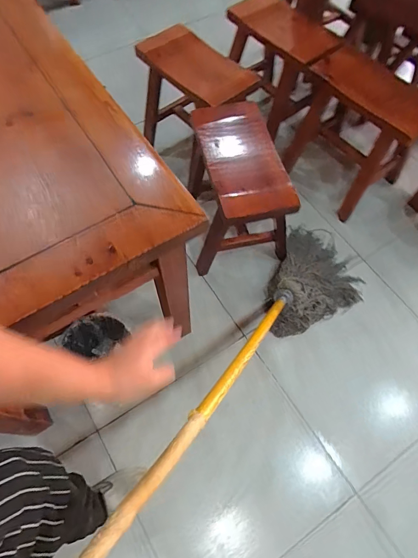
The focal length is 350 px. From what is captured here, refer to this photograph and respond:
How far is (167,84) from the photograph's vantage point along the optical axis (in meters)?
1.411

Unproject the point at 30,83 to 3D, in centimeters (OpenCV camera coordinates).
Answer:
(-39.7, -43.5, 78.6)

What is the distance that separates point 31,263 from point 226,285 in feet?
2.990

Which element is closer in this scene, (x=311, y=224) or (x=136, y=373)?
(x=136, y=373)

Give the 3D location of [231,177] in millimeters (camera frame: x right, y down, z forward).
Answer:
(68, -309, 1080)

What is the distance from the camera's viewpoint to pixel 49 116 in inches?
30.46

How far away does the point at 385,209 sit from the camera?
5.120 feet

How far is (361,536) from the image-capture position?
101.0cm

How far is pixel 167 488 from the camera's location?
1.145 metres

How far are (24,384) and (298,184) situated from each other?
147.0 cm

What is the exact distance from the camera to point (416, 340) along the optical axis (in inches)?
51.57

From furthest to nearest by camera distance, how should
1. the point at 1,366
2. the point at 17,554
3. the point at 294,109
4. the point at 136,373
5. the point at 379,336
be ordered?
the point at 294,109 → the point at 379,336 → the point at 17,554 → the point at 136,373 → the point at 1,366

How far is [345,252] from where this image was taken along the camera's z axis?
1484mm

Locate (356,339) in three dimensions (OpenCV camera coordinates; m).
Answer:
(0.567, 0.233, 1.360)

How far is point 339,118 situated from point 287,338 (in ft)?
3.373

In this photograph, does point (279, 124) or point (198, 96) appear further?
point (279, 124)

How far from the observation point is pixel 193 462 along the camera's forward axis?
1.184 m

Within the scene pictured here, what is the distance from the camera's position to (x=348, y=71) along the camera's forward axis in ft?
3.969

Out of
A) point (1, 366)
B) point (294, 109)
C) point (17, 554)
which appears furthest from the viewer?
point (294, 109)

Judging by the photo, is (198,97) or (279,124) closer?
(198,97)

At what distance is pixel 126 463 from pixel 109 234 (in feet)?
2.792

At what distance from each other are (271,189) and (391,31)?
1.244 metres

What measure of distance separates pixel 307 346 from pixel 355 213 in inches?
24.90
